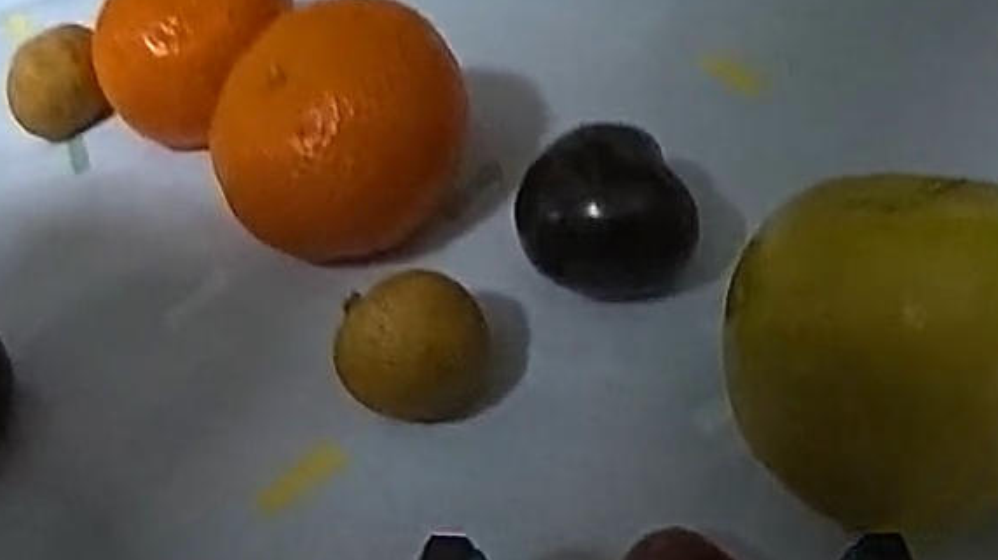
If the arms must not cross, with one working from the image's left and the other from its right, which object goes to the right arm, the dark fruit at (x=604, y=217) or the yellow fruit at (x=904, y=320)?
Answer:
the yellow fruit
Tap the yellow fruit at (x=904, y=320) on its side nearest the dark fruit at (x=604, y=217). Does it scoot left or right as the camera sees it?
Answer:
right
